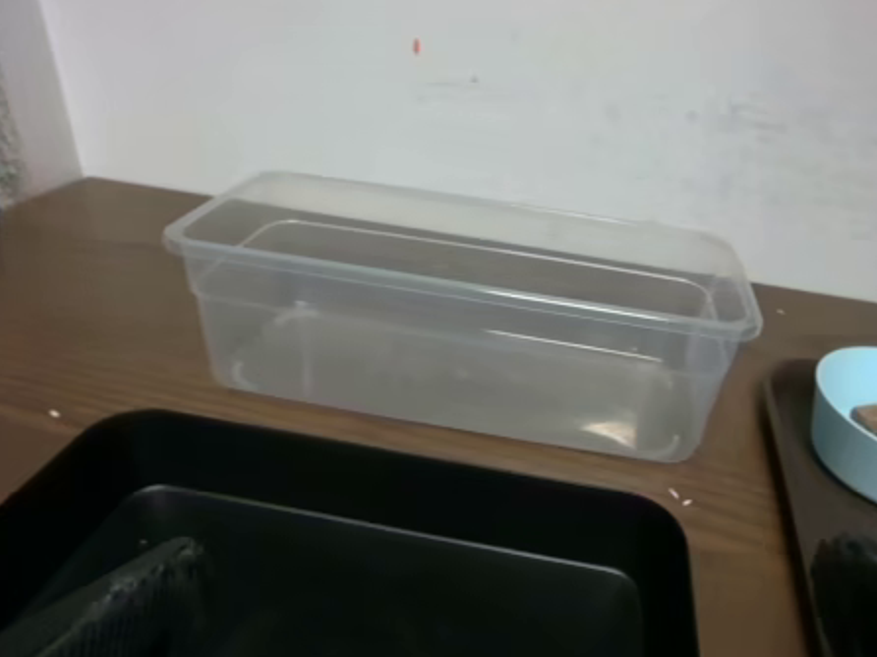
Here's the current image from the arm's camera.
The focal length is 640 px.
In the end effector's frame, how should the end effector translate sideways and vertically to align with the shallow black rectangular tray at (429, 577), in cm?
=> left: 3.8 cm, down: 14.6 cm
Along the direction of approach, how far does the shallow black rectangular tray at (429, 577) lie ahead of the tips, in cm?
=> about 13.8 cm
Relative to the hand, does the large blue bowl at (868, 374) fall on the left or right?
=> right
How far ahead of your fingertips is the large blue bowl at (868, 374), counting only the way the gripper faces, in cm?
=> about 28.5 cm
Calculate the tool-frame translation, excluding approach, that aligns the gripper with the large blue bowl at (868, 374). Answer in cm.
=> right: 22.5 cm, down: 12.4 cm
